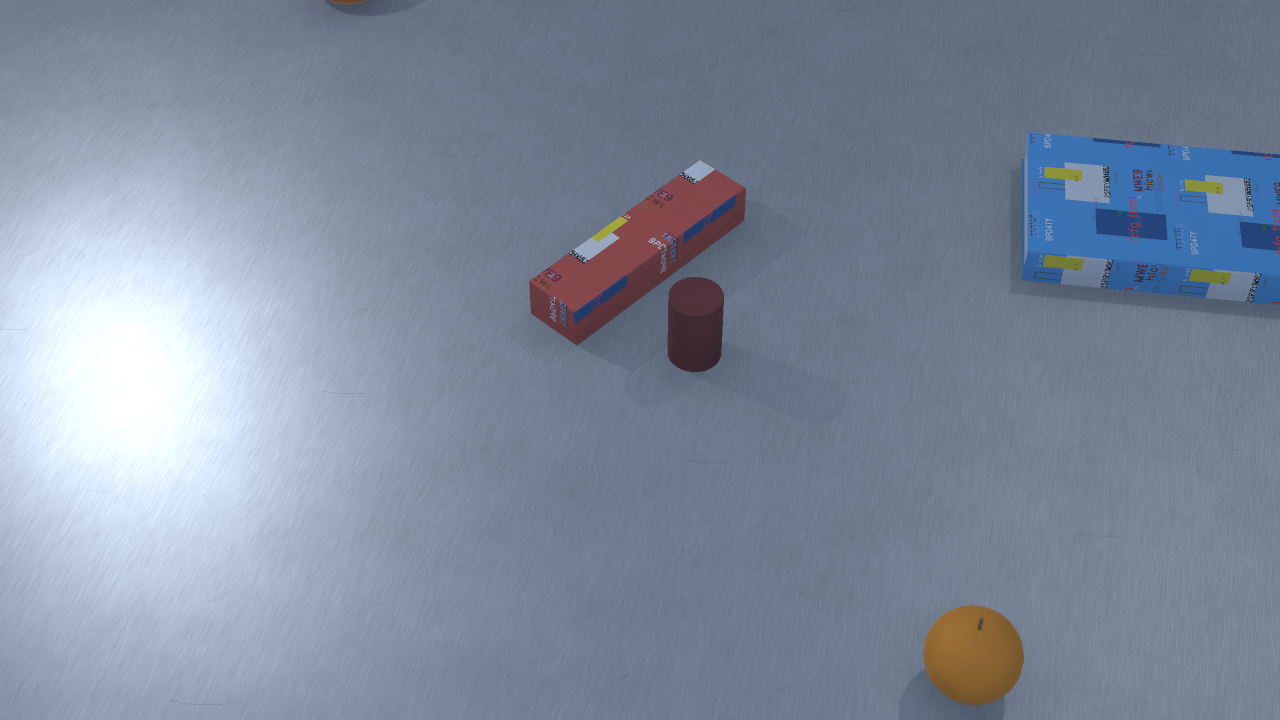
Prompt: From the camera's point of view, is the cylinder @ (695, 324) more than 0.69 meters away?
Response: Yep

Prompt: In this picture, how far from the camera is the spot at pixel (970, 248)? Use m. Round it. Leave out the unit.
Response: 1.4

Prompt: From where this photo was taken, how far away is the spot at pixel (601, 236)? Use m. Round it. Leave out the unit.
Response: 1.4

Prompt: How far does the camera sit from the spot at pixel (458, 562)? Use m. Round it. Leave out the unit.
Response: 1.2

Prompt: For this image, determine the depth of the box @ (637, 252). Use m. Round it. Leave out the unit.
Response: 1.4

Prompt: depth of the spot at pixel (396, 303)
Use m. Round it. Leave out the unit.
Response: 1.4

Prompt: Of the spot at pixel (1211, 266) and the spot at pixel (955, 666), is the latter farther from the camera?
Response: Nope

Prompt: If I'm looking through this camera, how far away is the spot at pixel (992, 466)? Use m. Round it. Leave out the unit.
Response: 1.3

